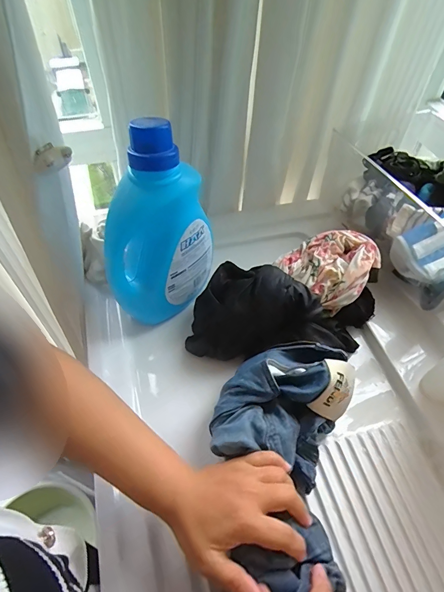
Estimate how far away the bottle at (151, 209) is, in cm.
50.9
